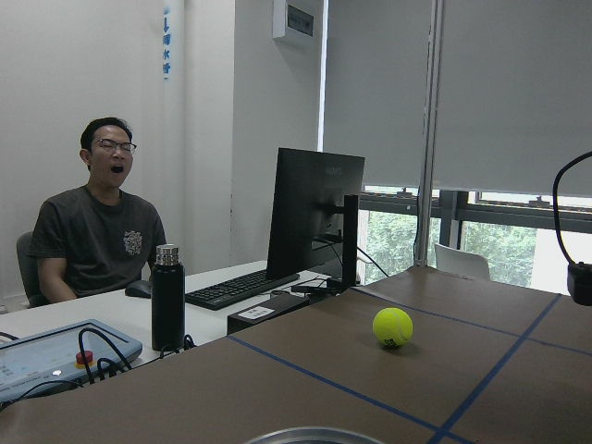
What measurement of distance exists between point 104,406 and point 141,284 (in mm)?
808

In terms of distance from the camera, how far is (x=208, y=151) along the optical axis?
8.266ft

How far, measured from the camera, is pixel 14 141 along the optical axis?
2108 millimetres

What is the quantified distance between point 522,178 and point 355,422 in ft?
6.560

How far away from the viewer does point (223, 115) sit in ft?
7.942

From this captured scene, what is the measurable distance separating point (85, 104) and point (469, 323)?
2266 mm

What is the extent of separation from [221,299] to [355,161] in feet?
1.903

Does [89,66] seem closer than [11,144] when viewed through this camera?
No

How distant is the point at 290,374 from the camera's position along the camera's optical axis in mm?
642

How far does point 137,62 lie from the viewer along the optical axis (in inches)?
99.69

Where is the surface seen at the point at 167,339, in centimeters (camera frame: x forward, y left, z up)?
(92.5, 27.6, -24.8)

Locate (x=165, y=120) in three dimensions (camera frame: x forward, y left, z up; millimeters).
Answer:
(2643, 805, 635)

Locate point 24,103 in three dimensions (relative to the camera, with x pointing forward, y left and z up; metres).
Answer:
(2.124, 1.348, 0.600)

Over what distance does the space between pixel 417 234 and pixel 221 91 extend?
60.78 inches

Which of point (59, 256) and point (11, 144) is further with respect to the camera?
point (11, 144)

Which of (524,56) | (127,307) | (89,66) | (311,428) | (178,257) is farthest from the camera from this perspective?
(89,66)

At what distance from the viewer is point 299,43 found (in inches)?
107.10

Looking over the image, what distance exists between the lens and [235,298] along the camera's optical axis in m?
1.255

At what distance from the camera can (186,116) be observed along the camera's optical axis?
8.614 ft

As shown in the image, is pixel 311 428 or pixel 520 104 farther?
pixel 520 104

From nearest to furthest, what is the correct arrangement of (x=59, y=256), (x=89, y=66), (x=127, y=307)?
(x=127, y=307)
(x=59, y=256)
(x=89, y=66)

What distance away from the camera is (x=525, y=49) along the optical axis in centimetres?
209.0

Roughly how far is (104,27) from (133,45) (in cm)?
18.1
